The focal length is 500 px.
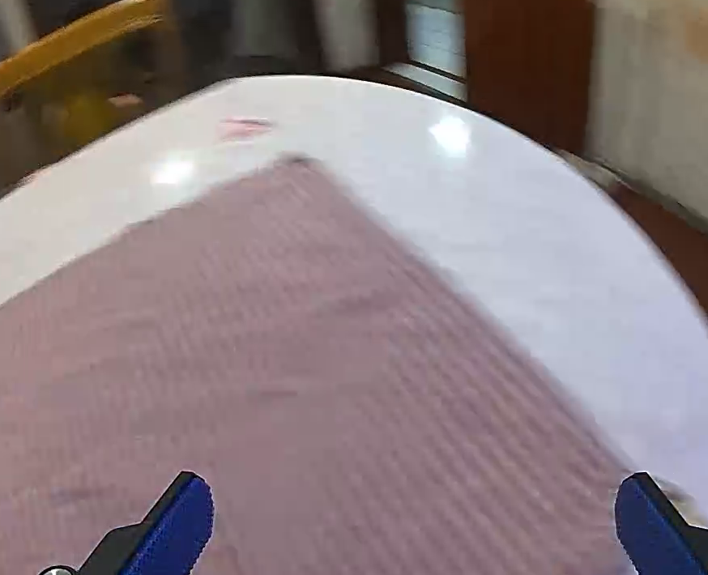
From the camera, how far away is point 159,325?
0.344m

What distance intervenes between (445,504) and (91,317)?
0.308 meters

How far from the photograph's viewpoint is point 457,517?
21.1 cm

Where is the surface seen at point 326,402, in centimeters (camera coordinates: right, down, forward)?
(-1.6, 6.3, 27.3)

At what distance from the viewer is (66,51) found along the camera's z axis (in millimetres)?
739

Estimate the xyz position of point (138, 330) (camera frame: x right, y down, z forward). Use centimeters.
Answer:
(-16.0, 2.9, 34.6)

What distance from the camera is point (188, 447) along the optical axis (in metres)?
0.265

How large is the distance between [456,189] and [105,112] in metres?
0.758

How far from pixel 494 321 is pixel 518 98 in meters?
2.006

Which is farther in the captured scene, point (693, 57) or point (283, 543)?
point (693, 57)

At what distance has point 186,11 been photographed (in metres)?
2.398

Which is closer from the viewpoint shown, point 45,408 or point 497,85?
point 45,408

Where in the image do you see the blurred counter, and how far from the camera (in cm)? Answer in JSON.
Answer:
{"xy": [496, 241], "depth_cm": 34.9}

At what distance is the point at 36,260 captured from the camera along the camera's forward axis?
1.518 feet

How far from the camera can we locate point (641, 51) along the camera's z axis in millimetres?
1352

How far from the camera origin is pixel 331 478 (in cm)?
23.8

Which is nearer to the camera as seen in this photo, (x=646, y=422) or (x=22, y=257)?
(x=646, y=422)

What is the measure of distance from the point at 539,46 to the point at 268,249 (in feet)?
5.977
